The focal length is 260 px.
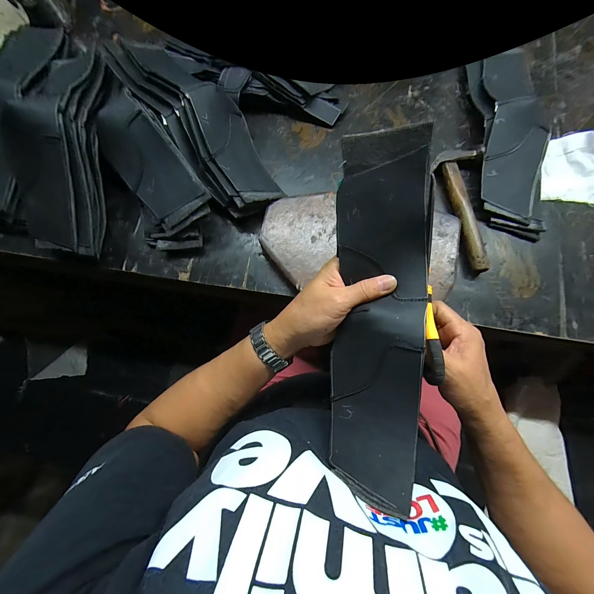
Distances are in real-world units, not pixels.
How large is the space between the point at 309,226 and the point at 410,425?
0.269m

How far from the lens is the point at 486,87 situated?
414 millimetres

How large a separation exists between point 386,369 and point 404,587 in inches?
5.20

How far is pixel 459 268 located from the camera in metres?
0.375

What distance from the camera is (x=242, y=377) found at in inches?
10.94

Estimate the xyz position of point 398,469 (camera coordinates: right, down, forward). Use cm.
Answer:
(8.5, 14.4, 21.9)

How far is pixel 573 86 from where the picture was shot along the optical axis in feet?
1.429

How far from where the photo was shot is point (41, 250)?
37.0cm

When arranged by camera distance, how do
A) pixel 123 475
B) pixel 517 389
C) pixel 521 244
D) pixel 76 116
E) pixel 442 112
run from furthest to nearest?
pixel 517 389
pixel 442 112
pixel 521 244
pixel 76 116
pixel 123 475

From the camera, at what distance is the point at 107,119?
13.36 inches

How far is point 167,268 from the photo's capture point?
38.5cm

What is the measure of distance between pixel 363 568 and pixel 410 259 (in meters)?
0.223

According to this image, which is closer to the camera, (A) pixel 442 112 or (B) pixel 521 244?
(B) pixel 521 244

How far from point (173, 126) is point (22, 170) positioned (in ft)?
0.654

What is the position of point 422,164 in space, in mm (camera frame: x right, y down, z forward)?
(103, -109, 217)

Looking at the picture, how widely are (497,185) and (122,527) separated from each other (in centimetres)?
55.0

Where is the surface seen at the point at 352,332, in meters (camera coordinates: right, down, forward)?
(0.053, 0.033, 0.249)

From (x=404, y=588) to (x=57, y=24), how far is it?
84.4 centimetres

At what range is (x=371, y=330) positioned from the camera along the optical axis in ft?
0.777

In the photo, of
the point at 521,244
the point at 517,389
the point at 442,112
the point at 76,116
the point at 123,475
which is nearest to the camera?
the point at 123,475

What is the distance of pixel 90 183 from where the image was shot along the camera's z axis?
1.163 ft

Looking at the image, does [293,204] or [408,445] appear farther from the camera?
[293,204]

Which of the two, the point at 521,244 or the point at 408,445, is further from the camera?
the point at 521,244
